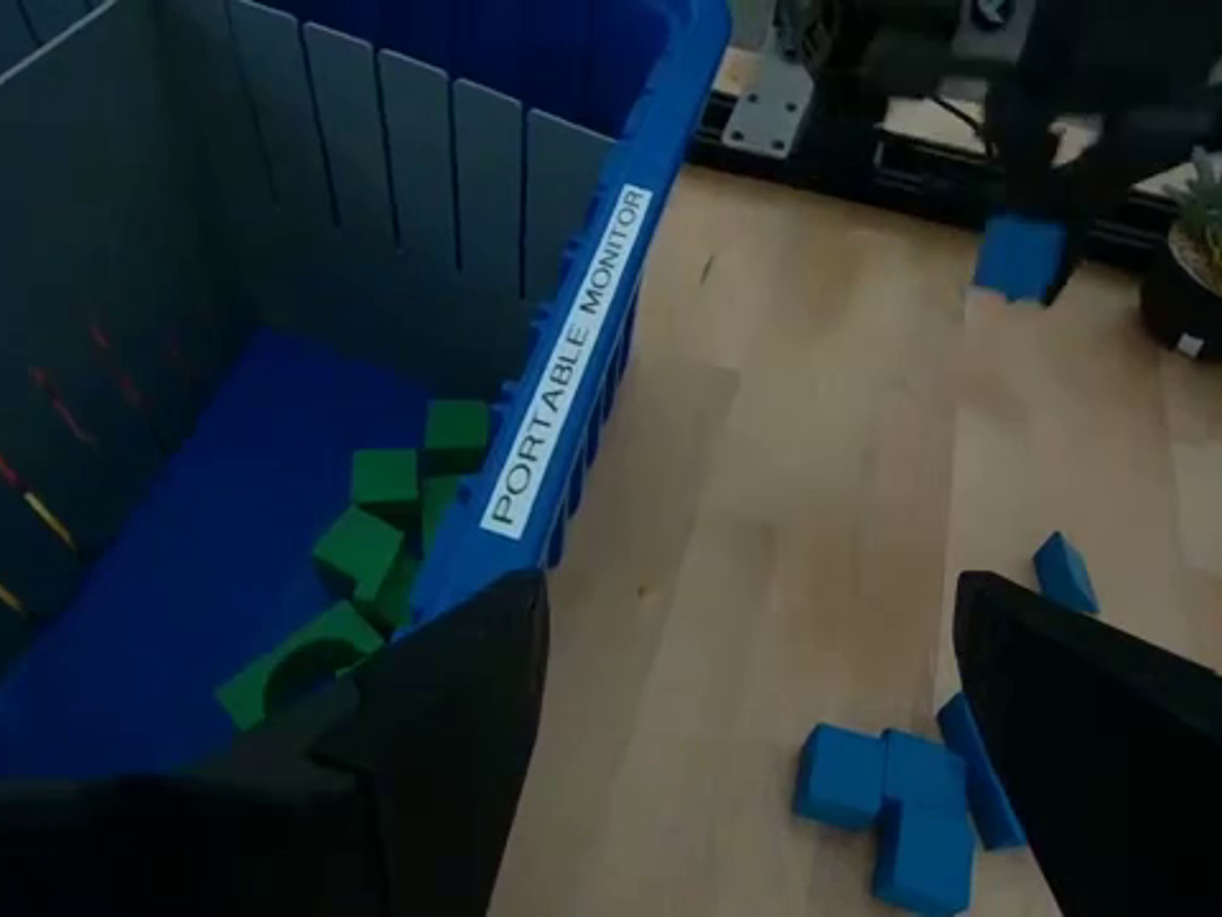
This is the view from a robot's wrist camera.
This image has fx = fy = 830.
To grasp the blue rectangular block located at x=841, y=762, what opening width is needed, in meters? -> About 0.032 m.
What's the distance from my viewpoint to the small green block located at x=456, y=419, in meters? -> About 0.412 m.
